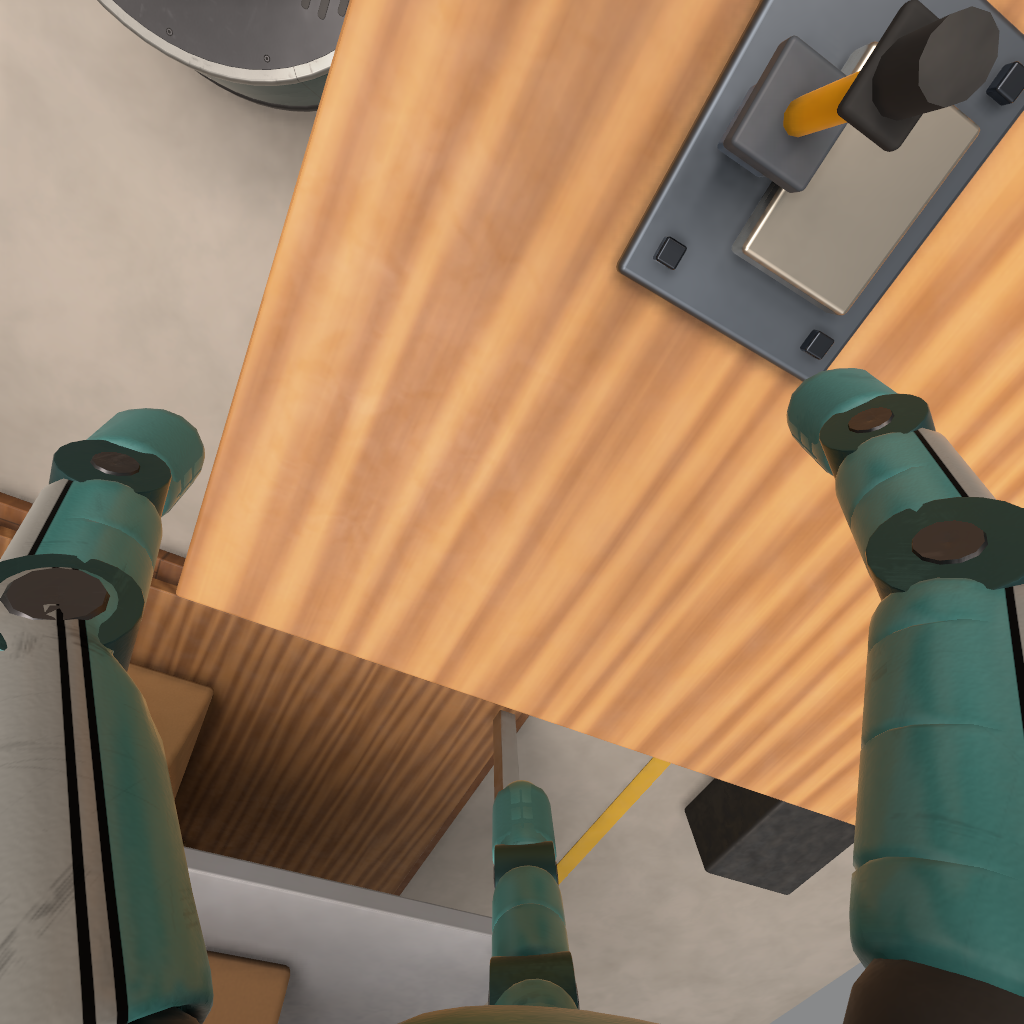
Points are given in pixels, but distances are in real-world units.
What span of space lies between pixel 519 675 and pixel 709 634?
19.3 centimetres

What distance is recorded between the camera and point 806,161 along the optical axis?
0.30 meters

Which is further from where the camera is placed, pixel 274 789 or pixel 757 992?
pixel 757 992

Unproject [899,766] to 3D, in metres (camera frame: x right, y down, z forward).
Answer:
(0.038, 0.025, 0.053)

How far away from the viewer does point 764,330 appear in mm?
390

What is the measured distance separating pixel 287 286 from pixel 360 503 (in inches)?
6.71

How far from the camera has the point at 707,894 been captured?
2.17 m

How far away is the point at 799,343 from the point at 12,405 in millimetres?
1503

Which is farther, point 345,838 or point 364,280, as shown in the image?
point 345,838

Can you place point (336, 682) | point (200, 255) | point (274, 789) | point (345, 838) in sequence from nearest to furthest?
point (200, 255) → point (336, 682) → point (274, 789) → point (345, 838)

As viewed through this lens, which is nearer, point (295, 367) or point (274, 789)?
point (295, 367)

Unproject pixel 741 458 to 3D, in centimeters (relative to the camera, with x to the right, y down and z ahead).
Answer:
(19.0, -4.4, 45.0)

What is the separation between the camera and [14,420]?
1.18 m

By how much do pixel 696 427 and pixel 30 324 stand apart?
1.34 metres

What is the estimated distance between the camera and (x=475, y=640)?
525 millimetres

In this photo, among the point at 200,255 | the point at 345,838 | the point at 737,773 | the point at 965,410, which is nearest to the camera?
the point at 965,410

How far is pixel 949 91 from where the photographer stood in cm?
19.5

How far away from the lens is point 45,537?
0.245ft

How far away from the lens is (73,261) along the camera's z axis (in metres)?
1.05

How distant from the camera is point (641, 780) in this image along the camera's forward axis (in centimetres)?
182.3

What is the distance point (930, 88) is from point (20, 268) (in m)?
1.43

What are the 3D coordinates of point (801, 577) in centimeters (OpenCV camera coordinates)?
(27.1, 6.1, 50.8)

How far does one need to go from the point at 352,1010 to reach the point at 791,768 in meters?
1.09
